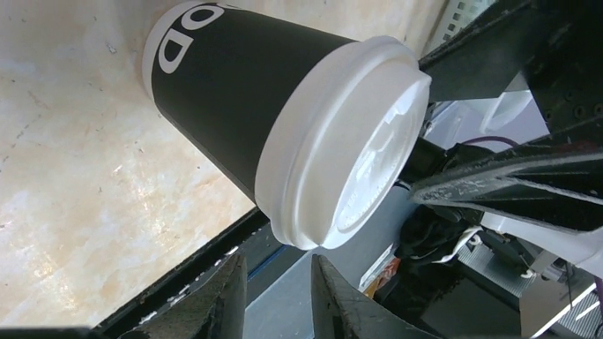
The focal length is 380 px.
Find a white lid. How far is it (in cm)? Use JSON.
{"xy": [345, 130], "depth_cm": 11.5}
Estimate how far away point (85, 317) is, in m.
0.256
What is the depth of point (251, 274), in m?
0.416
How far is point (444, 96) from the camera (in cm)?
18.9
